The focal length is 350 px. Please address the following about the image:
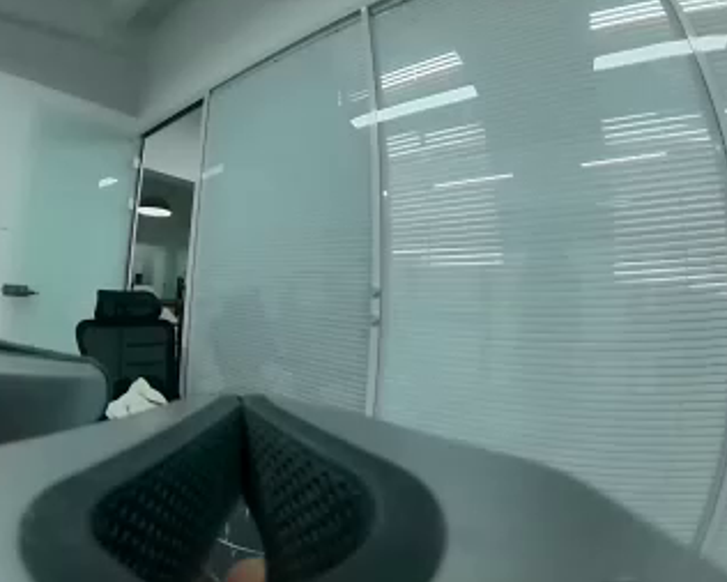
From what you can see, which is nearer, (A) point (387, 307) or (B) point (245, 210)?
(A) point (387, 307)

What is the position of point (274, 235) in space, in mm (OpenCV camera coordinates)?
(-380, -239, 1480)

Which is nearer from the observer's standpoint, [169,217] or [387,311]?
[387,311]

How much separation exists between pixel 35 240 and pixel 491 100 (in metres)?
2.66

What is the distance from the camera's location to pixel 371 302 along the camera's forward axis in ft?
4.12

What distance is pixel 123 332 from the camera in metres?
1.38

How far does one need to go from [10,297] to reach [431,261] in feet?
8.06

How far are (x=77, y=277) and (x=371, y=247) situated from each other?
2092 millimetres

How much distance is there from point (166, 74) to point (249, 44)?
3.159ft

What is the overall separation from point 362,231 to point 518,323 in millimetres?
598

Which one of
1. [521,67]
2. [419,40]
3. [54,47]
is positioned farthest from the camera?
[54,47]

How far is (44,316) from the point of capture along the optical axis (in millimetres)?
1691

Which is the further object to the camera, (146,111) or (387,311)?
(146,111)

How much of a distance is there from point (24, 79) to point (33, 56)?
8.79 inches

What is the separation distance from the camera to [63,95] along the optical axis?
160.5 centimetres

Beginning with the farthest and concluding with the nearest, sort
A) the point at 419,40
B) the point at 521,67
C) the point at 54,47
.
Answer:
the point at 54,47, the point at 419,40, the point at 521,67

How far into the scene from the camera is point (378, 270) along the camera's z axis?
123.6 cm

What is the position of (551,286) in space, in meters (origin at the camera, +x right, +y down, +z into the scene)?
(0.527, 0.000, 1.002)

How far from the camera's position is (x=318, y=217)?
1.37 m

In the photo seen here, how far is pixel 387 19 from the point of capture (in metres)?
1.21

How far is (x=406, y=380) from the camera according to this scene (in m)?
1.20

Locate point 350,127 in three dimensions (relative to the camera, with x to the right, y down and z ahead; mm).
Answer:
(-23, -642, 1307)

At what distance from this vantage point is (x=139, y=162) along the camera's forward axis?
2225mm
